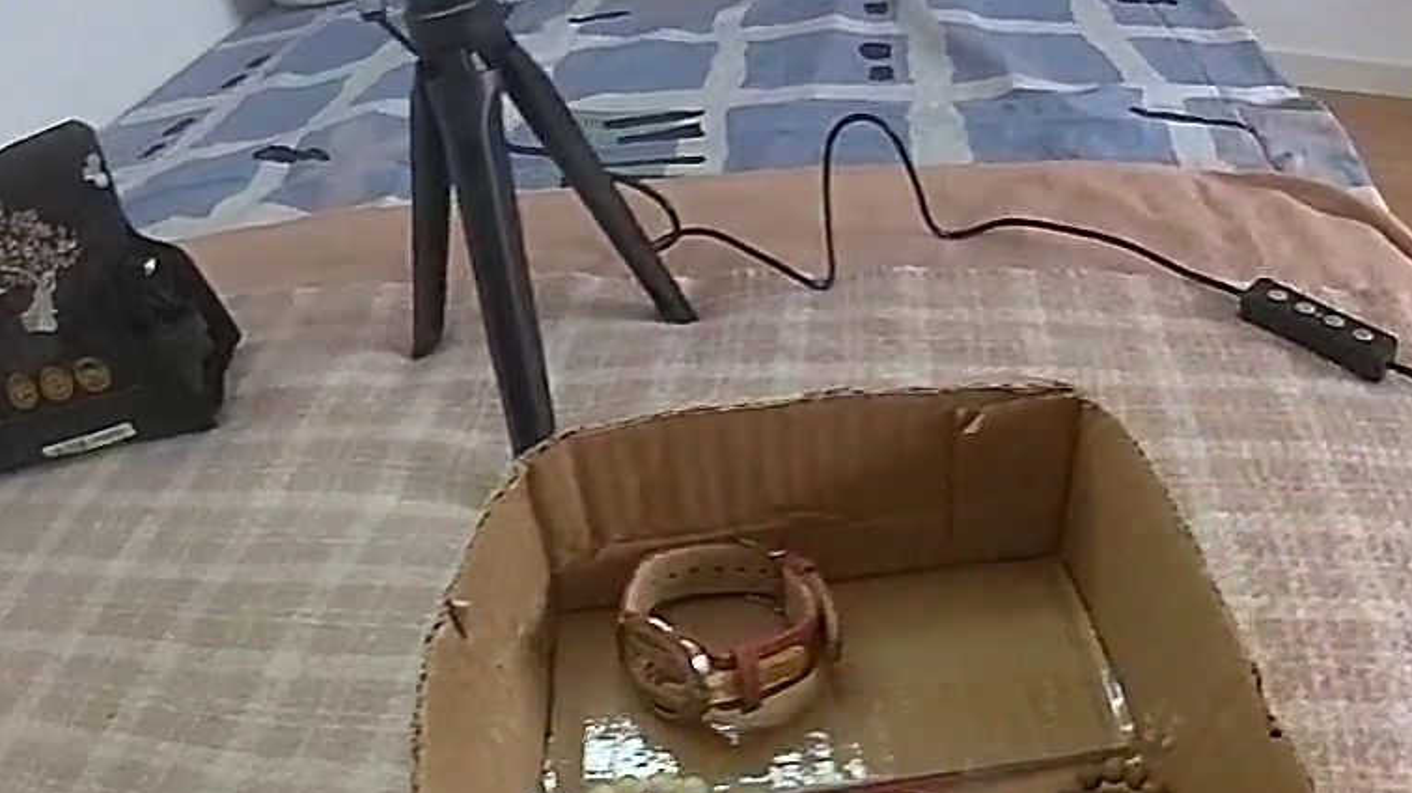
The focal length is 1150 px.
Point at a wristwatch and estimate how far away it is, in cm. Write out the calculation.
Pixel: (745, 687)
Opposite edges: (618, 639), (838, 639)
Size in the image = 838 − 618 = 220 px
Actual size ≈ 5.8 cm
Depth = focal length × actual size / size in the image = 1150 × 5.8 / 220 = 30.3 cm
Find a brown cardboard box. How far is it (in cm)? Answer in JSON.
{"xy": [1024, 594], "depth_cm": 31.5}
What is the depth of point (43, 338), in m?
0.44
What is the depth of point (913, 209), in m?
0.51
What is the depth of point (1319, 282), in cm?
42.6
